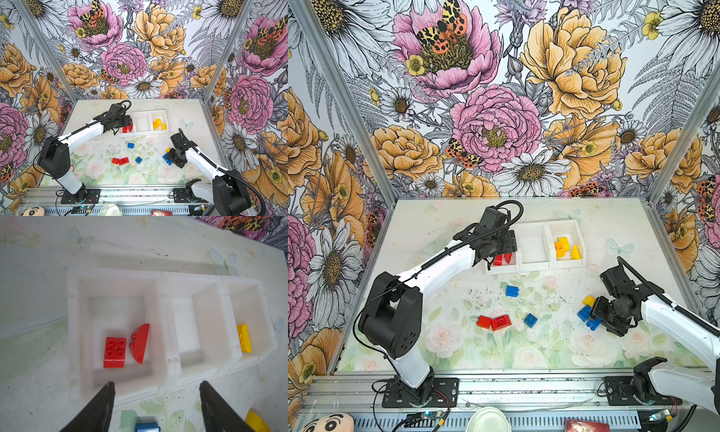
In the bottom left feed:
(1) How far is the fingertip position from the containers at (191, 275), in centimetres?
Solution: That's about 17.1 centimetres.
